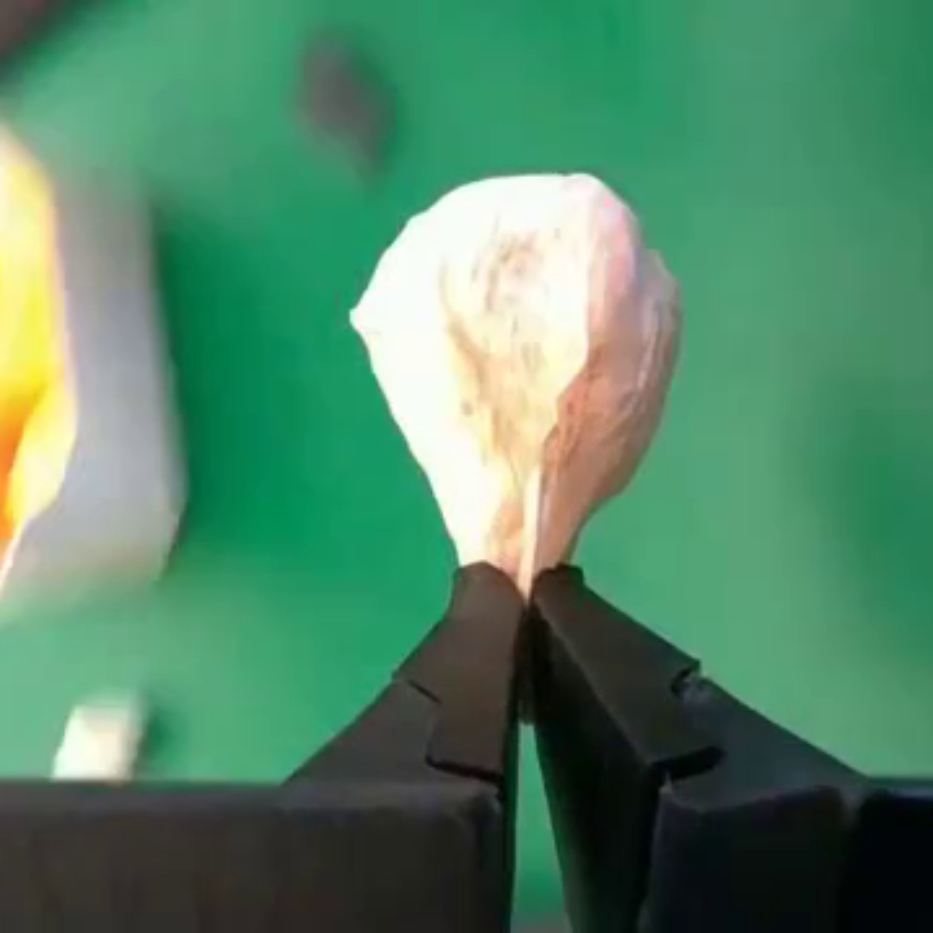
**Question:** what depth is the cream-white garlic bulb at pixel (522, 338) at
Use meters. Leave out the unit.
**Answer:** 0.106

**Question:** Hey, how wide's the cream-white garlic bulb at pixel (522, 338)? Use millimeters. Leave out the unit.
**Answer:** 41

